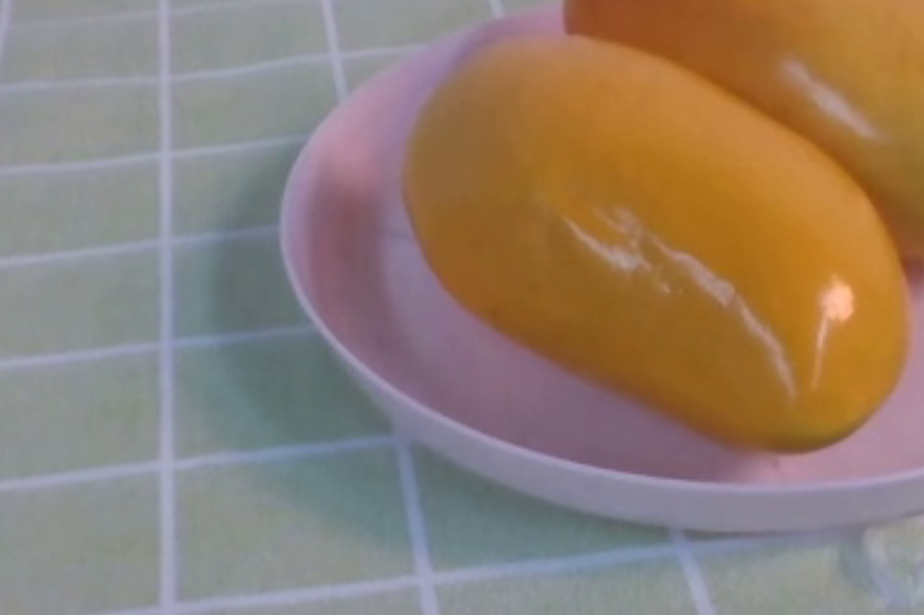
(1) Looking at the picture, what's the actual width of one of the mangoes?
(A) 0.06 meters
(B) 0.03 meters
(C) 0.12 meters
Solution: A
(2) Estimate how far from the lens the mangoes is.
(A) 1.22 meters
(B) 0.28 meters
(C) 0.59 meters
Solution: B
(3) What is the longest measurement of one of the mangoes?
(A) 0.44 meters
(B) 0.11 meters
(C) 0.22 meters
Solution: B
